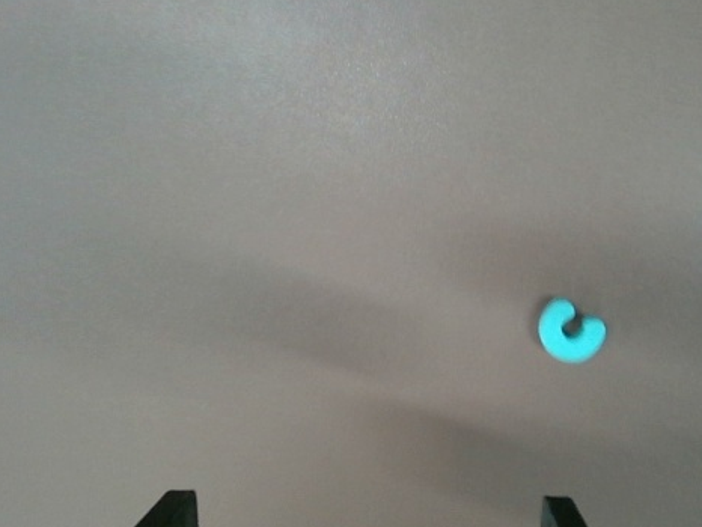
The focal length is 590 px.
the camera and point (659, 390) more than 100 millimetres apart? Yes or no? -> Yes
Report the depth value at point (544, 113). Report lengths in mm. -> Approximately 220 millimetres.
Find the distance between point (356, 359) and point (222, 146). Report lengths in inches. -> Best guess: 4.2 inches.
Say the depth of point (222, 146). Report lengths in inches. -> Point (222, 146) sits about 10.0 inches away.
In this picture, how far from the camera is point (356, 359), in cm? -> Maybe 25.5 centimetres.
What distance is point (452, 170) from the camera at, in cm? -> Maybe 23.2 centimetres.
